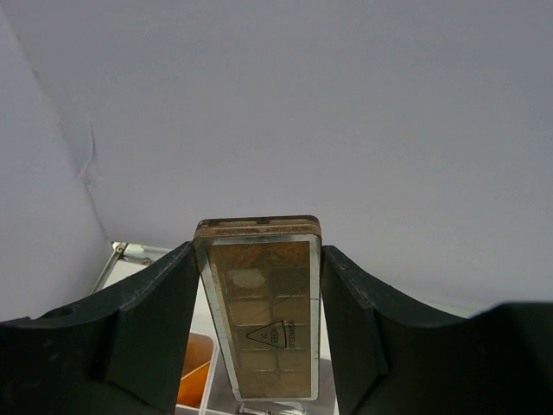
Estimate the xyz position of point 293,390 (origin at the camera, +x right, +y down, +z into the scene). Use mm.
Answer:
(11, 100, 189)

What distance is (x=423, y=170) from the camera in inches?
11.88

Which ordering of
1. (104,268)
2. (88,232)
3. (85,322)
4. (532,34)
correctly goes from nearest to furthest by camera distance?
1. (85,322)
2. (532,34)
3. (88,232)
4. (104,268)

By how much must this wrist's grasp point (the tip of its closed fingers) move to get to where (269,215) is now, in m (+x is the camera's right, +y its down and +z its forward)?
(0.001, -0.014, 0.236)

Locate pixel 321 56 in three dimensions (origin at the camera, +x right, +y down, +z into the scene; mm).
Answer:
(35, -112, 241)

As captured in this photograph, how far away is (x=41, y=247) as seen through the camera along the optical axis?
34.7cm

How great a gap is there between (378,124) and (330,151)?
4.8 cm

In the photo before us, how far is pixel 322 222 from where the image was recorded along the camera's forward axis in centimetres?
38.0

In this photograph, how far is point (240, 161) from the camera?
13.01 inches

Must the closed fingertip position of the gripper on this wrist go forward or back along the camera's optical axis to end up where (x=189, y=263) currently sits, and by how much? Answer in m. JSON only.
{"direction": "back", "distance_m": 0.019}

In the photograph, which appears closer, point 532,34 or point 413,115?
point 532,34

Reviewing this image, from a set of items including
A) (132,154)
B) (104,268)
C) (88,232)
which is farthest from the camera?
(104,268)

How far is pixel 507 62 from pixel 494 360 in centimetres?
25.5

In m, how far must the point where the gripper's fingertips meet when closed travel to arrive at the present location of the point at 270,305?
0.03

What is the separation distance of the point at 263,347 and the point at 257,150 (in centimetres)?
19.3

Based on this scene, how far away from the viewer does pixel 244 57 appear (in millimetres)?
251

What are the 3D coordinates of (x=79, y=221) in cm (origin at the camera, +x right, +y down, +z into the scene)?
(-23.4, 1.1, 40.4)

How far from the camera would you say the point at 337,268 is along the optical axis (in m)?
0.11

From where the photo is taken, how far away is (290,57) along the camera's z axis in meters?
0.24

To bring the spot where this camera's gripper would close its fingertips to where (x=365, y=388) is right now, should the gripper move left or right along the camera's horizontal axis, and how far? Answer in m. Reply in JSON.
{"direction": "right", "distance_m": 0.027}

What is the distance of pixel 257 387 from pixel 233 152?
0.21 metres

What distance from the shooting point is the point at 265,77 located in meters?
0.26

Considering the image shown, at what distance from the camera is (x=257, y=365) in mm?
178

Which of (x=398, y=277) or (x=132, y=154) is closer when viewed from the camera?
(x=132, y=154)

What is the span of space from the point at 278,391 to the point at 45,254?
0.986 ft

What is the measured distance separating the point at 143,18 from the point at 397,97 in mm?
196

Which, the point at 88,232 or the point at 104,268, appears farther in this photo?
the point at 104,268
